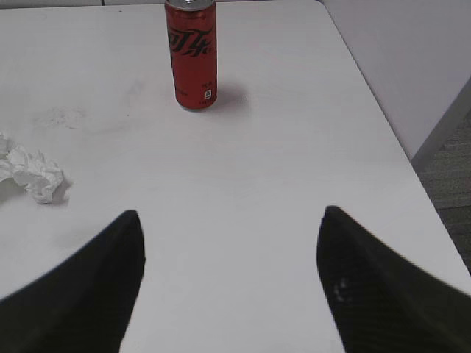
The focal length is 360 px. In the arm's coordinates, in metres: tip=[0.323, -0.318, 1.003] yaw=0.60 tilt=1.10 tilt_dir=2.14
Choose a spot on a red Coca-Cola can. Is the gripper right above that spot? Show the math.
Red Coca-Cola can: at (190, 53)
Where the gripper would land: below the image
Gap right in the image ≈ -0.033 m
Gap up in the image ≈ 0.297 m
Image right, in the arm's axes = (cos(yaw), sin(yaw)) = (cos(0.60), sin(0.60)) = (0.825, 0.565)
Image up, in the arm's axes = (-sin(yaw), cos(yaw)) = (-0.565, 0.825)
Move = gap right × image right + gap up × image up = -0.033 × (0.825, 0.565) + 0.297 × (-0.565, 0.825) = (-0.195, 0.226) m
Target = tip + move = (0.323, -0.318) + (-0.195, 0.226) = (0.128, -0.092) m
Distance to move = √((-0.195)² + 0.226²) = 0.298 m
Lined up (within 0.02 m)? 0.298 ≥ 0.02, so no
